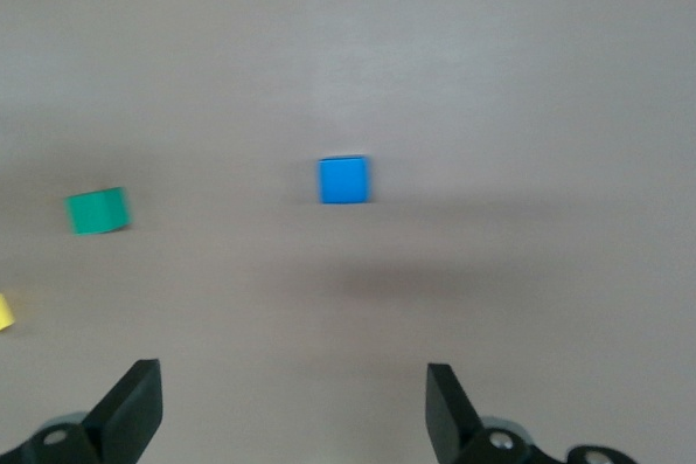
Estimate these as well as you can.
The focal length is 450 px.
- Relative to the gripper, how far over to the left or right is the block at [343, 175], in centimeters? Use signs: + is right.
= 3.2
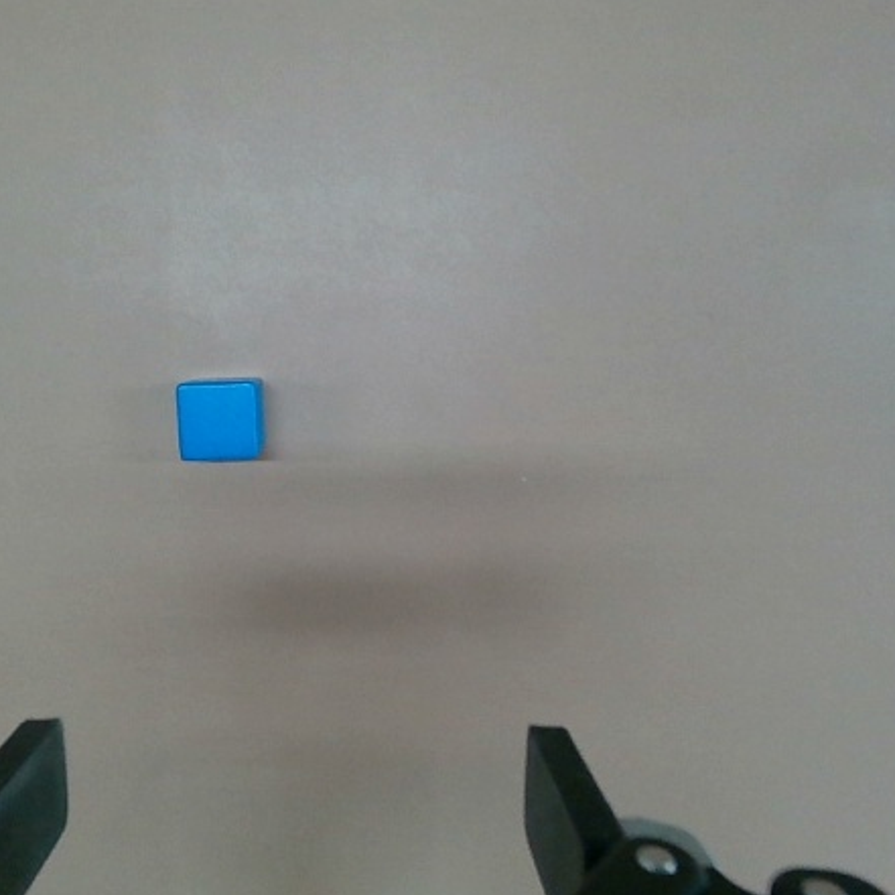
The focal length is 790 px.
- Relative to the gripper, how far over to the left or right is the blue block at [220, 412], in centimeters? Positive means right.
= -7.0
